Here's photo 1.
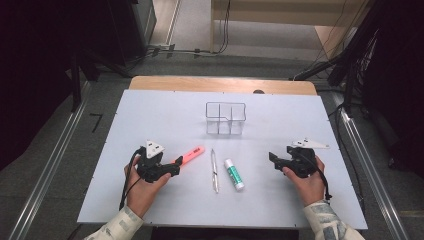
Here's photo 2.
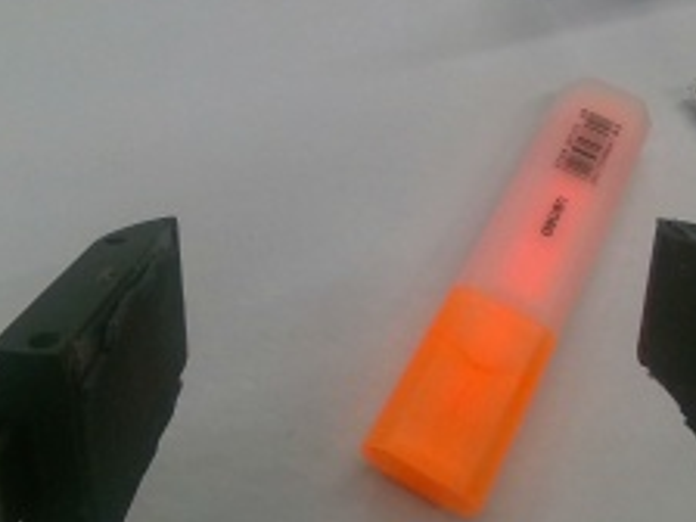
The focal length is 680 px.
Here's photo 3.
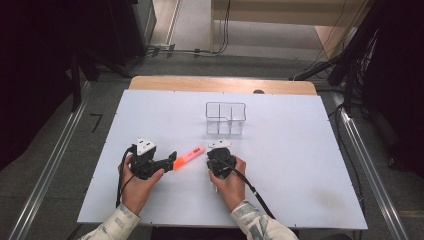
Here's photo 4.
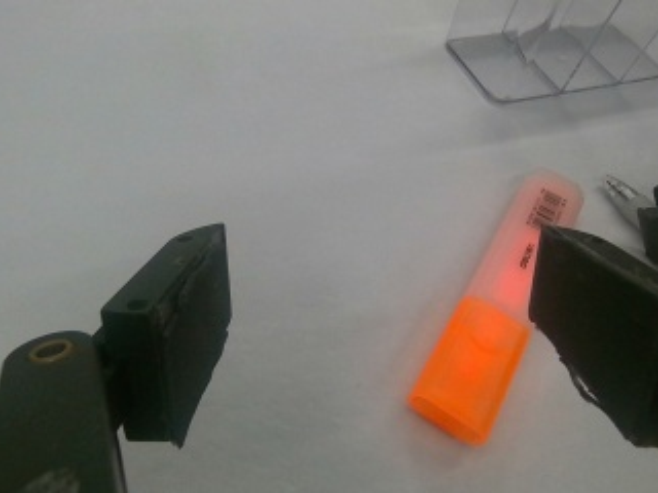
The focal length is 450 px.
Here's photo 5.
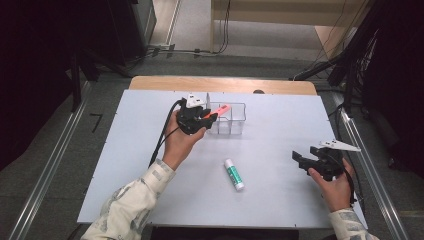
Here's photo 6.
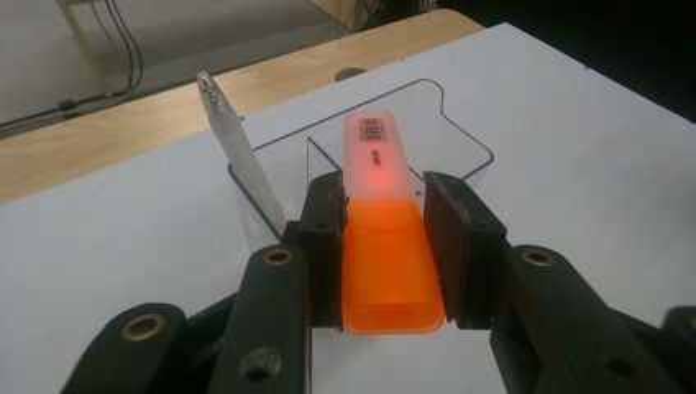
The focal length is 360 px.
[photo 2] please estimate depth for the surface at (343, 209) 167 millimeters
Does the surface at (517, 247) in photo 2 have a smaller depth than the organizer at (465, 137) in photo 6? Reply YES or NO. YES
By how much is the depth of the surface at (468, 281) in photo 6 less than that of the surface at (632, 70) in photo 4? 165 millimeters
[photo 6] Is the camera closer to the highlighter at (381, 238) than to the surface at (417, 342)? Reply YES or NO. YES
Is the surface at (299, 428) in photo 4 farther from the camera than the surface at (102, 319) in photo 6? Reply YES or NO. NO
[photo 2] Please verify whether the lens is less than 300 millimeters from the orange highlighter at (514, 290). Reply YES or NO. YES
